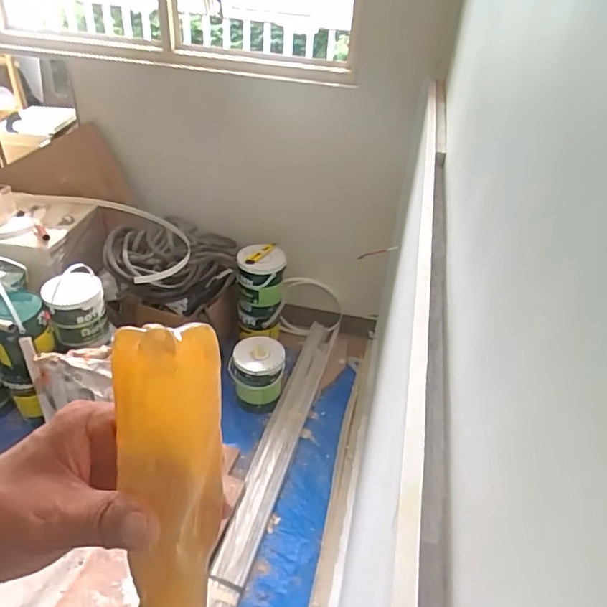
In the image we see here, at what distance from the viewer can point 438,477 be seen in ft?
1.522

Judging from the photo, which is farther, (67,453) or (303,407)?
(303,407)

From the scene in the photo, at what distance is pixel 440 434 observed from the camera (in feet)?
1.686

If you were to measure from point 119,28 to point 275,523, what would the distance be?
1687mm

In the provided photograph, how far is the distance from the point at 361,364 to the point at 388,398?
201mm

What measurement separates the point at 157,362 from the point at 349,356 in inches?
72.55

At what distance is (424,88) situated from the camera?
1.457m

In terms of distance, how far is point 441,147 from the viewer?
3.450 feet

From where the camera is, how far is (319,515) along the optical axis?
1.546 m

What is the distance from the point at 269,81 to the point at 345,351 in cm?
103.2

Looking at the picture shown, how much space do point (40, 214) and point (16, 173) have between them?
0.471m

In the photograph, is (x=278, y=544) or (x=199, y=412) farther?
(x=278, y=544)

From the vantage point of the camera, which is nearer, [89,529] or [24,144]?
[89,529]

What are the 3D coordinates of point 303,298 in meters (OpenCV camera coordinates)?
(0.001, -0.022, 2.100)

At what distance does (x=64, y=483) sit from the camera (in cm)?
25.0

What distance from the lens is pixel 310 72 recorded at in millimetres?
1504

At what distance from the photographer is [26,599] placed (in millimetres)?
1228

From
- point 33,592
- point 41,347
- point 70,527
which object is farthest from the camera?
point 41,347

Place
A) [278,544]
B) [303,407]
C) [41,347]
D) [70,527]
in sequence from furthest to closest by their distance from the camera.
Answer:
[303,407] → [41,347] → [278,544] → [70,527]

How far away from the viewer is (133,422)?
242 mm

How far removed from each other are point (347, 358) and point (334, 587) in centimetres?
85.9

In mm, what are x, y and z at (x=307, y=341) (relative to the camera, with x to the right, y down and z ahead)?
(16, 155, 2095)

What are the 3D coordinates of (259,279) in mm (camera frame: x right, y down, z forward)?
(-155, -85, 1821)
